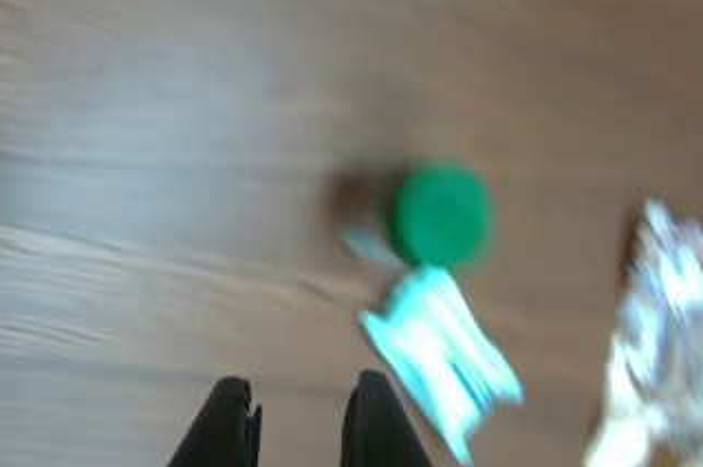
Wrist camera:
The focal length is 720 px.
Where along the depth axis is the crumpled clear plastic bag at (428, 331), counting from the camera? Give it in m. 0.516
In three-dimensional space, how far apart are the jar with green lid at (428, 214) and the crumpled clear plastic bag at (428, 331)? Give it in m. 0.133
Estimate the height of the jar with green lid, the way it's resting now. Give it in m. 0.086
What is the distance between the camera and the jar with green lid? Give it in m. 0.421
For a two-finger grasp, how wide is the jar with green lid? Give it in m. 0.057
